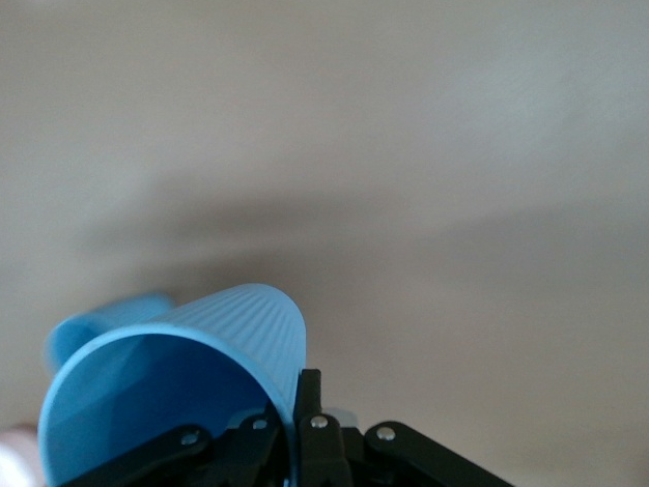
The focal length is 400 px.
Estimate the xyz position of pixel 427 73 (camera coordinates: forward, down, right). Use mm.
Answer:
(362, -155, 94)

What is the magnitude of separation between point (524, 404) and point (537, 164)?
0.245 metres

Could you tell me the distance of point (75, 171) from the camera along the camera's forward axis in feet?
1.464

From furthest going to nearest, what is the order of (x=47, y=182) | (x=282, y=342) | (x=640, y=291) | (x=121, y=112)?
(x=47, y=182) → (x=121, y=112) → (x=640, y=291) → (x=282, y=342)

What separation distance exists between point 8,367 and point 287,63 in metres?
0.529

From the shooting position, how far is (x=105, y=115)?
0.426 metres

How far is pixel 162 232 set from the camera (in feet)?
1.460

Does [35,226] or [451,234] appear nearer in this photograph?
[451,234]

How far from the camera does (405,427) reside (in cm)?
11.2

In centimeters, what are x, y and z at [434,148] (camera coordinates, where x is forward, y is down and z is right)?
(37.5, -8.9, 10.3)

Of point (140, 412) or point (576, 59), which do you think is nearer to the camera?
point (140, 412)

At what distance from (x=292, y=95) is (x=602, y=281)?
0.343 metres

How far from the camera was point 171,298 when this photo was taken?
46.1 centimetres

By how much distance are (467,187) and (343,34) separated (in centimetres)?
18.2

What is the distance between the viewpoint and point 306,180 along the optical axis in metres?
0.404

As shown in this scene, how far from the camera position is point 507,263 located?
38.6 centimetres

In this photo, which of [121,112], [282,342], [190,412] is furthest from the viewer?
[121,112]

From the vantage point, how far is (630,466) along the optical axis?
406 millimetres

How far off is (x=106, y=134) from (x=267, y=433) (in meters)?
0.423

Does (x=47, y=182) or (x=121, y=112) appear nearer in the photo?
(x=121, y=112)

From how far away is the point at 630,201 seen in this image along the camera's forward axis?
35.5 centimetres

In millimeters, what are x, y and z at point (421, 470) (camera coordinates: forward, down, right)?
(93, 53, 23)

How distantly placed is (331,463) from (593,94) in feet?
1.264
